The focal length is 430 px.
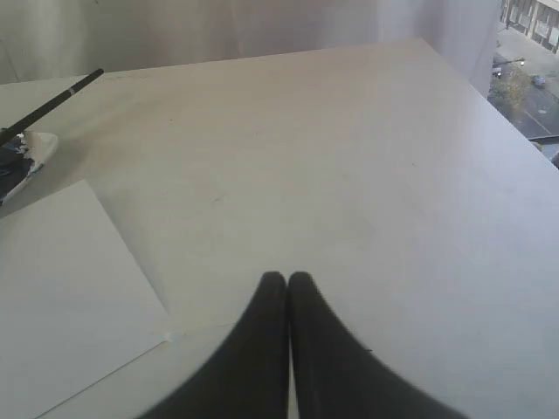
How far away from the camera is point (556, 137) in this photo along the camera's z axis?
1851 millimetres

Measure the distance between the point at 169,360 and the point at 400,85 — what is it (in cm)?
45.2

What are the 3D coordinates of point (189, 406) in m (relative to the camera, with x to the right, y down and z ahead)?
(-0.013, 0.031, 0.063)

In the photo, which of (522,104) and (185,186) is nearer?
(185,186)

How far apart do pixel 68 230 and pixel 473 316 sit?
13.21 inches

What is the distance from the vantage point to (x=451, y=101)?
528mm

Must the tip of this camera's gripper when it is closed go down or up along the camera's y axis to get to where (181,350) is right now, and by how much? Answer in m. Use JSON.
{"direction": "down", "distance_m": 0.070}

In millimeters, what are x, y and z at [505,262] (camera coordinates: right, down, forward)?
(166, 52, 317)

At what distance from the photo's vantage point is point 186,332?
0.290 m

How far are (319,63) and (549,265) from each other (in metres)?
0.452

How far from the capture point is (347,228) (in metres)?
0.359

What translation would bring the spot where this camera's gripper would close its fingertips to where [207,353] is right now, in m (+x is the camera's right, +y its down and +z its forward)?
(-0.047, 0.071, 0.156)

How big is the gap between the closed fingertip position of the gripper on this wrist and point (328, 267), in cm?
21.1

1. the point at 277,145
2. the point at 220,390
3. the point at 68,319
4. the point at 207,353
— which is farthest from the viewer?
the point at 277,145

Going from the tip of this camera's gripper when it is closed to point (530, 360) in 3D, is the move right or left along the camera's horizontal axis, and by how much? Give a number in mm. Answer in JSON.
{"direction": "right", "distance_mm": 146}

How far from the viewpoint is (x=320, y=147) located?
1.535 ft

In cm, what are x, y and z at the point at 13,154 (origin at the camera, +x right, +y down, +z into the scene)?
(-28.0, -3.9, 46.0)

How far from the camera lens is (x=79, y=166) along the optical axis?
18.78 inches

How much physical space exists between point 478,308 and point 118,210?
0.312 metres

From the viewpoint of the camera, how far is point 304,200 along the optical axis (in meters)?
0.395

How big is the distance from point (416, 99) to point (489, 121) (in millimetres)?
92

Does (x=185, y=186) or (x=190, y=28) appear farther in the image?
(x=190, y=28)

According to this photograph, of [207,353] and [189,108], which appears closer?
[207,353]

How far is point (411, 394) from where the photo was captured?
0.208ft

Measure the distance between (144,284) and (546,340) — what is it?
10.75 inches

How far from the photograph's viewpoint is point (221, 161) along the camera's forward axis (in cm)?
46.0

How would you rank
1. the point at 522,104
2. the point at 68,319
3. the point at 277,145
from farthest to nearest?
1. the point at 522,104
2. the point at 277,145
3. the point at 68,319
